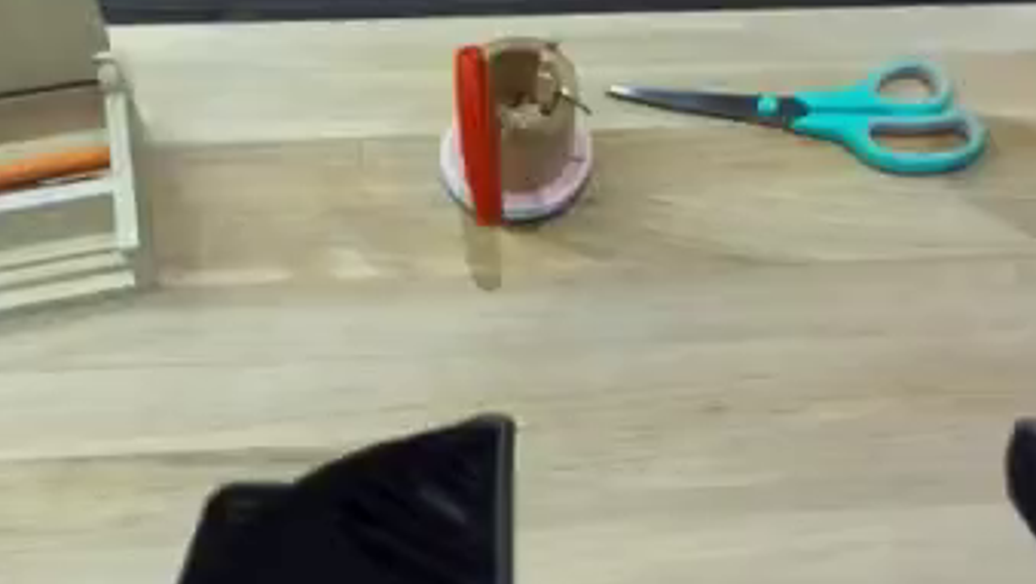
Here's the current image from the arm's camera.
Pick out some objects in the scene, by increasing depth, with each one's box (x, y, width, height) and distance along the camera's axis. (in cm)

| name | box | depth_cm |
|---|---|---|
| red marker | [455, 46, 46, 180] | 48.0 |
| teal scissors | [608, 61, 379, 113] | 62.1 |

